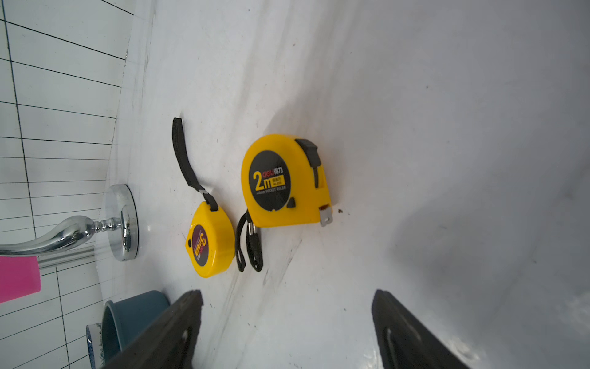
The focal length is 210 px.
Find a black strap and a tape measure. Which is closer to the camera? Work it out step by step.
Black strap: pixel (179, 144), depth ≈ 24.4 cm
Tape measure: pixel (285, 191), depth ≈ 12.0 cm
Compare the depths: 12.0 < 24.4
Answer: tape measure
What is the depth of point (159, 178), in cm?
31.0
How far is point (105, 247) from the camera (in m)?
0.627
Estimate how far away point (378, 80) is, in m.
0.108
